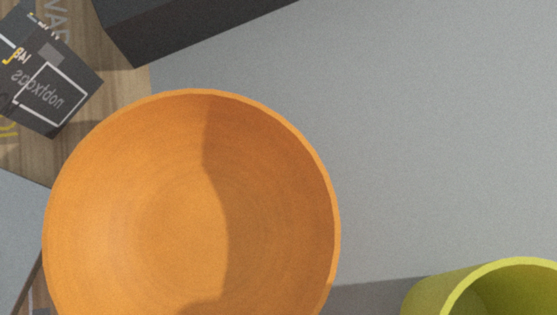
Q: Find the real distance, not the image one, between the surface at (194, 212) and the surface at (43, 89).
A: 11 centimeters
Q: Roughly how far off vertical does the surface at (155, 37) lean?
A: 0°
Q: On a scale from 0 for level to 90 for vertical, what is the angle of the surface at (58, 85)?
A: 90°
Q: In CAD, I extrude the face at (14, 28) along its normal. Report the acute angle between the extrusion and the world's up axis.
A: 0°
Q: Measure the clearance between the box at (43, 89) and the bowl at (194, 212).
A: 4 centimeters
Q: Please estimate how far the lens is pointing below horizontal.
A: 79°
